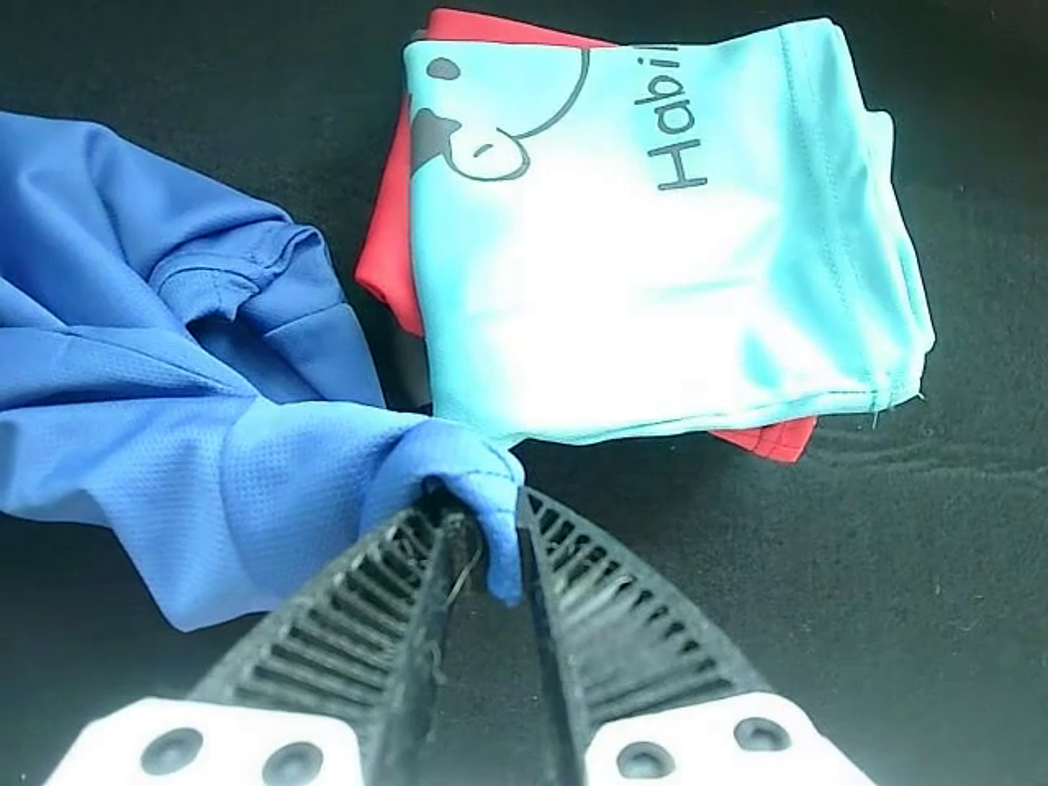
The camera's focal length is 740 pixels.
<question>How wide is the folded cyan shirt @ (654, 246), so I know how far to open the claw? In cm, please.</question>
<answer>16.8 centimeters</answer>
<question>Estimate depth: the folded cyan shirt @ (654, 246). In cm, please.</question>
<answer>25.2 centimeters</answer>
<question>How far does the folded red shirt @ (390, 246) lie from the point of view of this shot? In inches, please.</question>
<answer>9.5 inches</answer>
